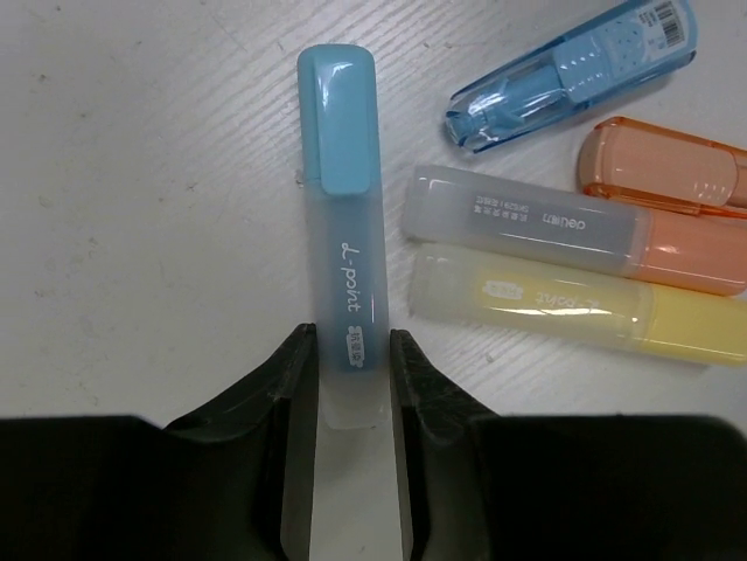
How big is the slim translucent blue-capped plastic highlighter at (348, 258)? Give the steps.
Physical size ≈ 11.8 cm
Opposite edges: (334, 45), (359, 426)
Apparent size = √((359 - 334)² + (426 - 45)²) = 382 px
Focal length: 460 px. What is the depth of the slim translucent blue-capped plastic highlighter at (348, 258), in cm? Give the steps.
Distance = focal length · physical size / apparent size = 460 · 11.8 / 382 = 14.2 cm
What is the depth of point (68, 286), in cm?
14.4
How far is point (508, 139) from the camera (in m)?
0.147
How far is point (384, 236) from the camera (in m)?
0.147
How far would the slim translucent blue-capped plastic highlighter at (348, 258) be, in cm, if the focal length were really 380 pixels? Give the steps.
Distance = focal length · physical size / apparent size = 380 · 11.8 / 382 = 11.7 cm
